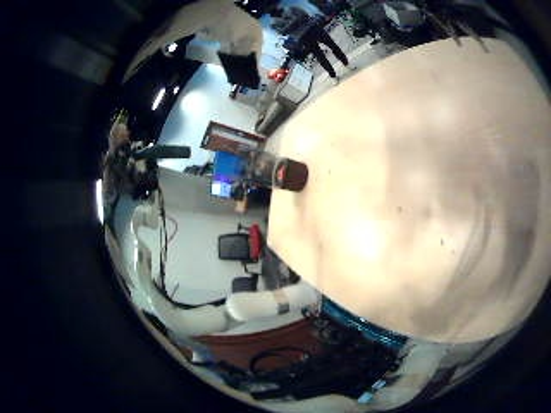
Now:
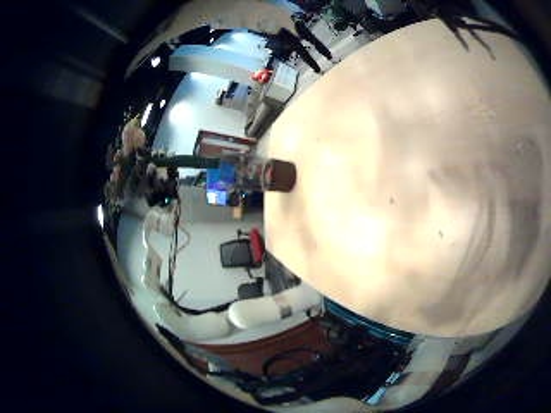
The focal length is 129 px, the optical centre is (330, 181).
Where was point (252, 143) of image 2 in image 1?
[261, 140]
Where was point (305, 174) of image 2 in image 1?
[316, 176]
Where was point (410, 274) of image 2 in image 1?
[410, 279]
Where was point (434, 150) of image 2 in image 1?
[442, 166]
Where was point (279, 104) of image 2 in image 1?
[292, 104]
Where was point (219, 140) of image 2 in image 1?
[229, 133]
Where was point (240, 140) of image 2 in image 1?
[249, 135]
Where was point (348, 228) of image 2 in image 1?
[355, 231]
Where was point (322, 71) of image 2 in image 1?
[338, 77]
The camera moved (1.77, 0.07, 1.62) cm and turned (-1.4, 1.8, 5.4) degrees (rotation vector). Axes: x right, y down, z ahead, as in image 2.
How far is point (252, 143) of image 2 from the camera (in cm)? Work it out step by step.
In image 1: (261, 140)
Lens distortion: too large to triangulate
Depth ≈ 372.3 cm
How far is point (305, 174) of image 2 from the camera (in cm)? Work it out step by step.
In image 1: (316, 176)
Lens distortion: small
Without the rotation = (316, 176) rotated by (1.4, -1.8, -5.4) degrees = (311, 174)
Disparity in x = 311 - 305 = 6 px, too small to triangulate
Depth ≈ 41.0 cm
